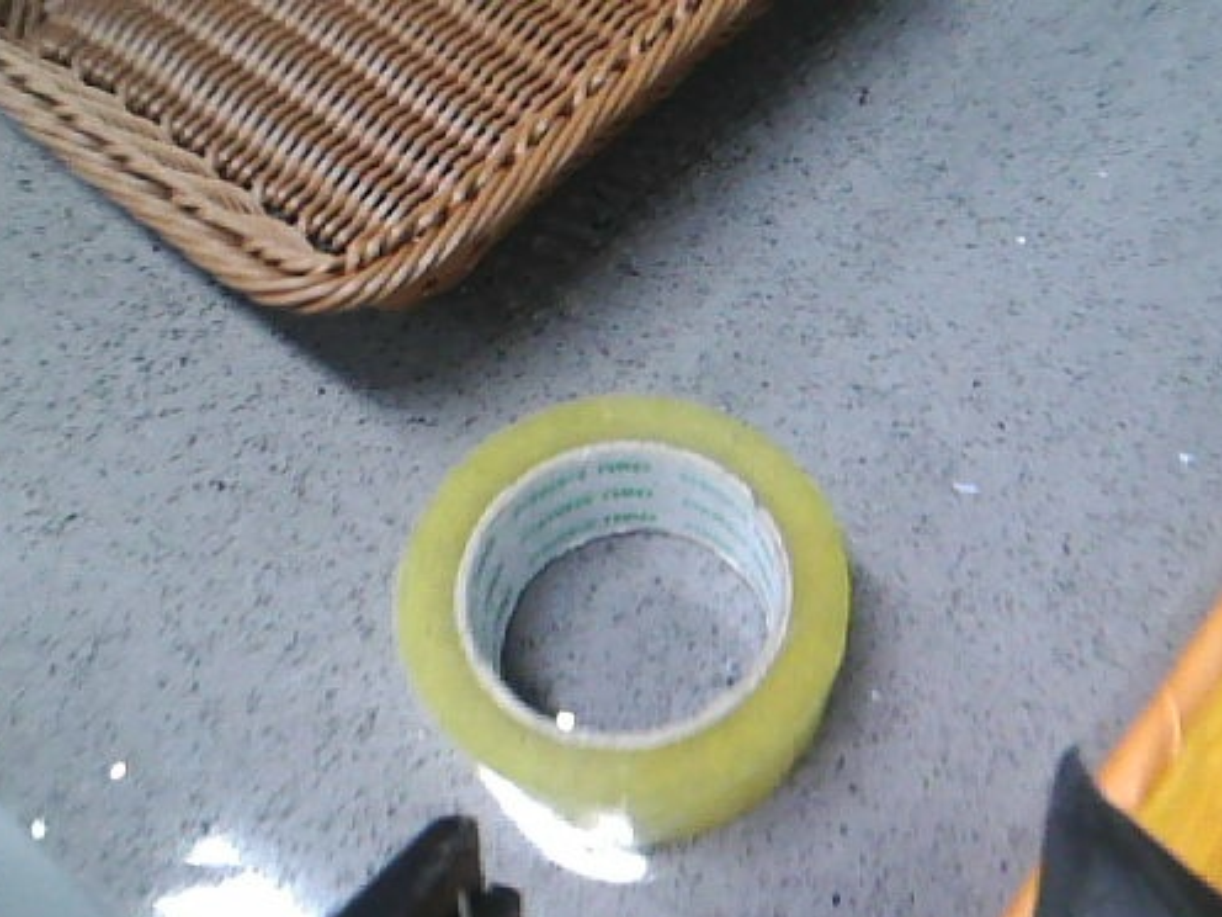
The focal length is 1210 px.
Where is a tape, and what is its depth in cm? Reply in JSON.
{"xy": [587, 469], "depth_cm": 31.6}
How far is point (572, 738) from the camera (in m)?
0.280
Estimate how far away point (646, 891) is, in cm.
31.3
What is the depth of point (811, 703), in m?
0.286
